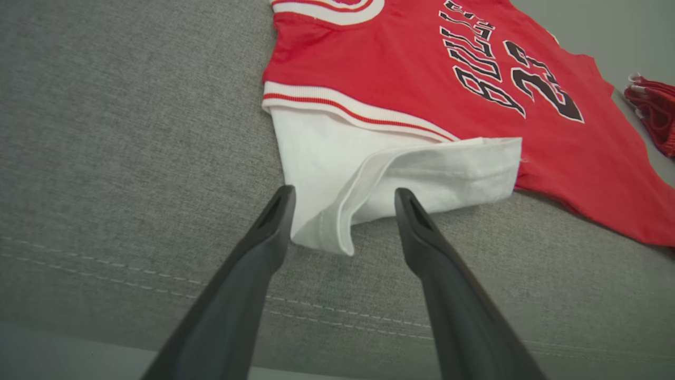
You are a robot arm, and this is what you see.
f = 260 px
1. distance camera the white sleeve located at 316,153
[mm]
That's 133 millimeters.
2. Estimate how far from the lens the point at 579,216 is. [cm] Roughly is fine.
I'd estimate 19 centimeters.
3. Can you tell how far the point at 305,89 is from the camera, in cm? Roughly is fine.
Its depth is about 14 centimeters.
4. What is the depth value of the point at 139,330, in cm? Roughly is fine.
Roughly 10 centimeters.
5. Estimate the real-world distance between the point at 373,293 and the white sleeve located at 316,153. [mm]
I get 74 millimeters.
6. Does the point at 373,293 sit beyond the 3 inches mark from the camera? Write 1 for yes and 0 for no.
1
